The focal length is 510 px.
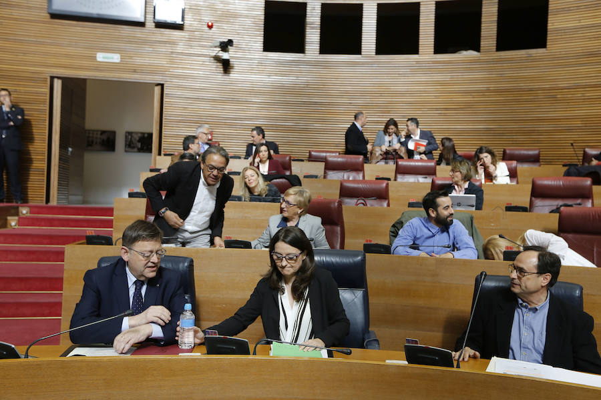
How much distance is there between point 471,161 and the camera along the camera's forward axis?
22.8 feet

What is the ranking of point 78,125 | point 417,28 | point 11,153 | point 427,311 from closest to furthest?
point 427,311, point 11,153, point 78,125, point 417,28

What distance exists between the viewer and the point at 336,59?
8219 mm

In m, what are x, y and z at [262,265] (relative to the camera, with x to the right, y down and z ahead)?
(-0.20, 0.34, 2.63)

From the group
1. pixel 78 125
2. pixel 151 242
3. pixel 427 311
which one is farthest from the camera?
pixel 78 125

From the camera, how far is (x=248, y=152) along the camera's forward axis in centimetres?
688

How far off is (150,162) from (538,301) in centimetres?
891

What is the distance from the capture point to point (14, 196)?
23.3 ft

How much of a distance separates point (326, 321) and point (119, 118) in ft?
28.5

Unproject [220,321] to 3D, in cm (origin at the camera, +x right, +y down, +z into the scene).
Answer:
(-41, 62, 259)

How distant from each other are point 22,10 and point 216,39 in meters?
2.81

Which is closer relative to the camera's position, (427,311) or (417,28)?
(427,311)

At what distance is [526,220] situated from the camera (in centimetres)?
399

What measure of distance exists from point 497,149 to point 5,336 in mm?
6845

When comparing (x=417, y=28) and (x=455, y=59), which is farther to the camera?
(x=417, y=28)

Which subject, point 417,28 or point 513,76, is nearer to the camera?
point 513,76

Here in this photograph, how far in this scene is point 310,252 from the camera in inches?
84.7

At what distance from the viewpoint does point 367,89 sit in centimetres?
820

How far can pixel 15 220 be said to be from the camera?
5.49 metres

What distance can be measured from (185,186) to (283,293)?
4.02 ft

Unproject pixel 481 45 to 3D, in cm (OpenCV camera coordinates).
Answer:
(274, -235, 775)

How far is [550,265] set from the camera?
2.00 metres

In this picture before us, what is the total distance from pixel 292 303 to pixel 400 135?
559 centimetres
